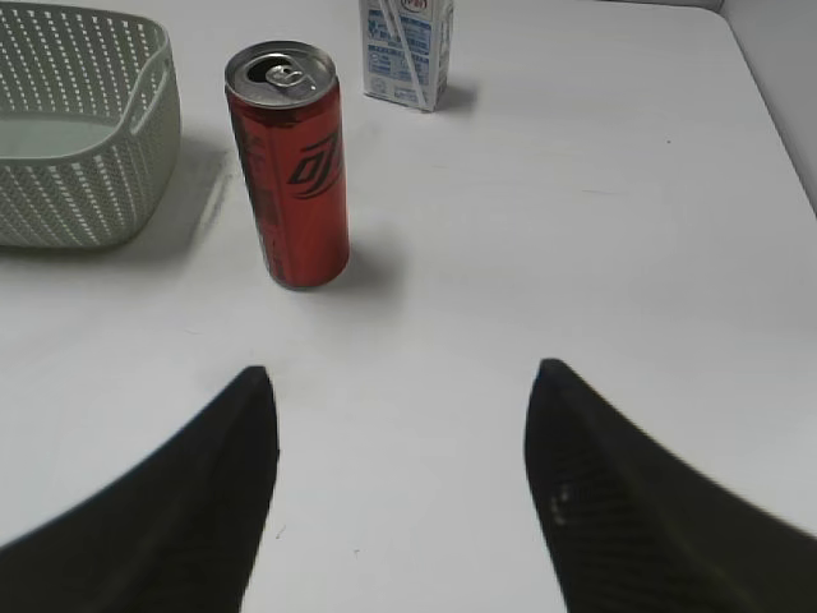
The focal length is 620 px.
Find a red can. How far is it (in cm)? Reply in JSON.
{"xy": [282, 88], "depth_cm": 28.8}
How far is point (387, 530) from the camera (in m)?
0.289
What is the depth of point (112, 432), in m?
0.321
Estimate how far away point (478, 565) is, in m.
0.278
